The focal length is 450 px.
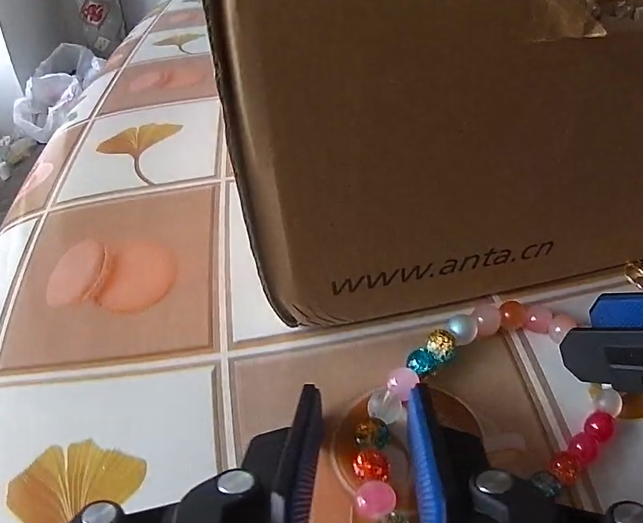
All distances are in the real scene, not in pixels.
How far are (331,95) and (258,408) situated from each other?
98 mm

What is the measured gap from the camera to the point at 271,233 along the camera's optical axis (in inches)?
4.90

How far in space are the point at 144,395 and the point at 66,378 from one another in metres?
0.037

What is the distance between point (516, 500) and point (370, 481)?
53 millimetres

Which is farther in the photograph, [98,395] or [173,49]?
[173,49]

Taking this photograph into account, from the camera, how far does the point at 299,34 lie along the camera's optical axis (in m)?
0.086

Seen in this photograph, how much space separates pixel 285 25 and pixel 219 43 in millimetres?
16

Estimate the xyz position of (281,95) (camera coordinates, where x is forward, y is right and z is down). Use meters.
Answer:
(0.096, -0.009, -0.037)

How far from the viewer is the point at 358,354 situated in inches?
6.04

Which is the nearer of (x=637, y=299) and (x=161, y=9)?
(x=637, y=299)

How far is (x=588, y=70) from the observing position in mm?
97

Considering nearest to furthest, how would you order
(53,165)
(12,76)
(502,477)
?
(502,477)
(53,165)
(12,76)

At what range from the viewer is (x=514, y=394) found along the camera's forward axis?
13.6cm

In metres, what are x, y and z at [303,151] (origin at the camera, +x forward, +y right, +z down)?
(0.106, -0.005, -0.026)

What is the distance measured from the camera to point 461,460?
85 mm

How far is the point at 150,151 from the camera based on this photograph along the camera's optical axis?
25.3 centimetres

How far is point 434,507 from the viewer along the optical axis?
0.241 feet

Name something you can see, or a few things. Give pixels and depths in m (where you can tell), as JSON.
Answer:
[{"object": "cardboard box", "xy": [473, 115], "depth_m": 0.106}, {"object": "multicoloured bead bracelet", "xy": [440, 347]}, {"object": "table", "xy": [106, 409], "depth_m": 0.141}]
